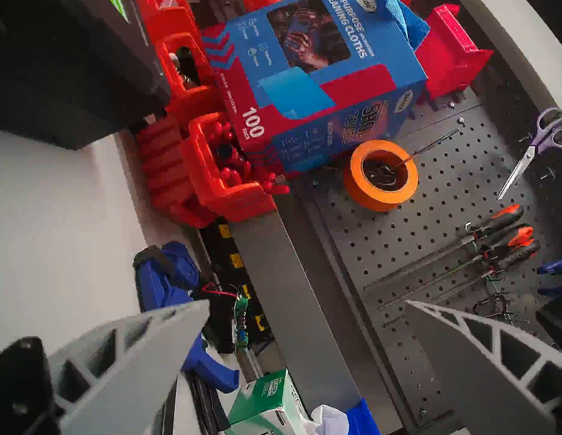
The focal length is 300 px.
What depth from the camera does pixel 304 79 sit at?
345 millimetres

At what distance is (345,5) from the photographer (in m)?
0.353

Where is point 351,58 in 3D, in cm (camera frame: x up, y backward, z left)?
(19.0, -34.2, -8.1)

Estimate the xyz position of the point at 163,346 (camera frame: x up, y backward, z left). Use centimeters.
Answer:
(-3.6, -8.3, 3.4)

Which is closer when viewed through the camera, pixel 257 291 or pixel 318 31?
pixel 318 31

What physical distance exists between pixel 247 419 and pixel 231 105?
0.362 metres

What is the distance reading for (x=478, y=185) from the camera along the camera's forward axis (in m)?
0.490

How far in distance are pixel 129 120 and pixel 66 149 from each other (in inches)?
2.69

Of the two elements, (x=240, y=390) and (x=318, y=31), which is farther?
(x=240, y=390)

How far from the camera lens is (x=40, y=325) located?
165mm

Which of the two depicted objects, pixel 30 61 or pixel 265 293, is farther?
pixel 265 293

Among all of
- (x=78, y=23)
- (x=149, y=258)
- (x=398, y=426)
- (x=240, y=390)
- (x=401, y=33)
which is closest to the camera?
(x=78, y=23)

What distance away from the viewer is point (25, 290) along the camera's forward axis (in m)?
0.167

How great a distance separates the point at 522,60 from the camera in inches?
25.34

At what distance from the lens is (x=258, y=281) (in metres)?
0.461

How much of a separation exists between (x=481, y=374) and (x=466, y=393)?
0.035ft

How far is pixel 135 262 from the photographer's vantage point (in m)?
0.309

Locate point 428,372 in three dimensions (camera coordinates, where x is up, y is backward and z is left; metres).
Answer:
(-0.252, -0.436, -0.235)

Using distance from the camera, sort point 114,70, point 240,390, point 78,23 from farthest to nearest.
1. point 240,390
2. point 114,70
3. point 78,23

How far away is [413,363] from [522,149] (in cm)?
44.6

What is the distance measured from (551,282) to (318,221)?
0.419 meters

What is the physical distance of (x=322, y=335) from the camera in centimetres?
43.5

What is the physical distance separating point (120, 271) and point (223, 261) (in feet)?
0.993
